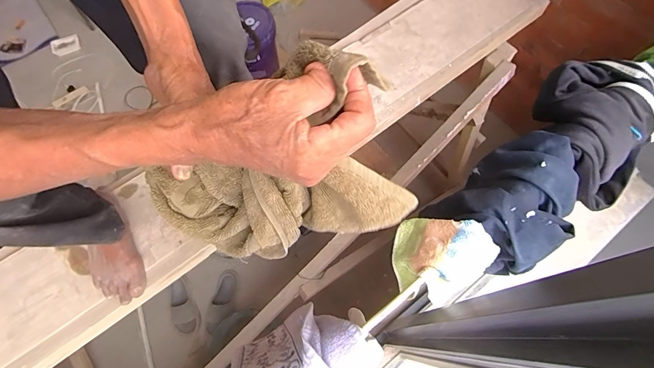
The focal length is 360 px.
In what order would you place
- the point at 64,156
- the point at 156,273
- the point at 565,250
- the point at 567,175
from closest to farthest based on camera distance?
the point at 64,156 → the point at 567,175 → the point at 156,273 → the point at 565,250

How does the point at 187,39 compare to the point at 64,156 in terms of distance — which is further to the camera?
the point at 187,39

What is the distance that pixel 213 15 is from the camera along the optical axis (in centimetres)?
37.4

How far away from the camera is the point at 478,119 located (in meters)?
1.156

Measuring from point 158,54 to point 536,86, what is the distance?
5.817ft

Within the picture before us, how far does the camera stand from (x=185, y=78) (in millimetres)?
325

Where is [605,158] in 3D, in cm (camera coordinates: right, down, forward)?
(43.7, -4.0, 55.8)

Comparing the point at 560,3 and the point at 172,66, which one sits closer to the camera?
the point at 172,66

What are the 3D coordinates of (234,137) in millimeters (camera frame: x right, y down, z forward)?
(-57, -29, 220)

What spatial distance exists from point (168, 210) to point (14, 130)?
6.29 inches

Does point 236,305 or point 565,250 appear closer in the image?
point 565,250

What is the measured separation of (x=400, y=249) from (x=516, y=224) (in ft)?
0.569

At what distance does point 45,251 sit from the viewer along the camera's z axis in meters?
0.738

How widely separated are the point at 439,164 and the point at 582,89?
1.101 metres

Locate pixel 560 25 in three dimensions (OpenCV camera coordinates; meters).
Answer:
(0.919, -0.623, 1.396)

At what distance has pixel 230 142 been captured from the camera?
223 mm

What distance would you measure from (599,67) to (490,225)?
1.074 ft

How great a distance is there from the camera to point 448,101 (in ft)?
4.099

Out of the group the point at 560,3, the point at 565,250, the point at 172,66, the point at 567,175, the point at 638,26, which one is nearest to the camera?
the point at 172,66

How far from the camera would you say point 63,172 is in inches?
9.04

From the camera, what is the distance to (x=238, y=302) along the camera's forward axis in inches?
61.79

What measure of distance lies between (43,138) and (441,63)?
891 mm

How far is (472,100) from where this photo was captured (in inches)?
40.07
